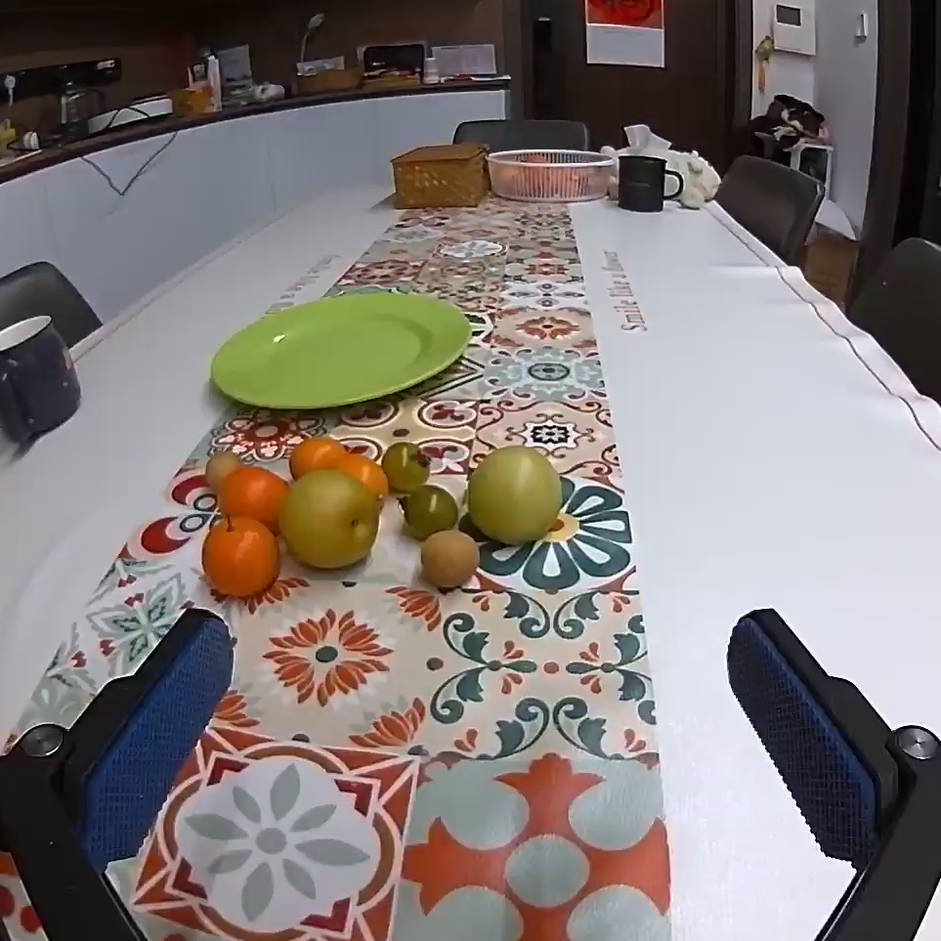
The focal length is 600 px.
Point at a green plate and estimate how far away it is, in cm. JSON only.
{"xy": [344, 349], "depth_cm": 51.3}
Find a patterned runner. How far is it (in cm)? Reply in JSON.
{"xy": [409, 826], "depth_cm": 18.3}
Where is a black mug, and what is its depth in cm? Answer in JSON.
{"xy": [29, 375], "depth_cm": 40.0}
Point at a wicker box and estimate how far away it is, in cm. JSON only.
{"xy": [442, 173], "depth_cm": 102.2}
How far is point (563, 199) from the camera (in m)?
1.07
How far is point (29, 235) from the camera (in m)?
0.95
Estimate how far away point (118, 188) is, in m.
1.21
